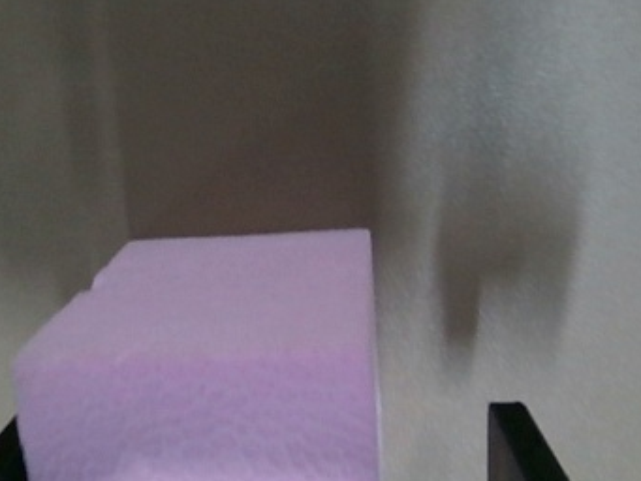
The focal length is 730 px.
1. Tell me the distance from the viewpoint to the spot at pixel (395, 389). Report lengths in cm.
The camera is 17.8 centimetres from the spot at pixel (395, 389).
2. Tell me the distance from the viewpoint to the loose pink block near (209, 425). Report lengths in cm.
The camera is 11.3 centimetres from the loose pink block near (209, 425).
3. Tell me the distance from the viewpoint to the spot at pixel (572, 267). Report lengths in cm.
The camera is 16.6 centimetres from the spot at pixel (572, 267).
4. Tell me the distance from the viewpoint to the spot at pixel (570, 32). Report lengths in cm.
The camera is 14.8 centimetres from the spot at pixel (570, 32).
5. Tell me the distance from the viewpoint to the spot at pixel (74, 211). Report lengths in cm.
The camera is 16.6 centimetres from the spot at pixel (74, 211).
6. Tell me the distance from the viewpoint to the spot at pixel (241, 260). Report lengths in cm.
The camera is 15.1 centimetres from the spot at pixel (241, 260).
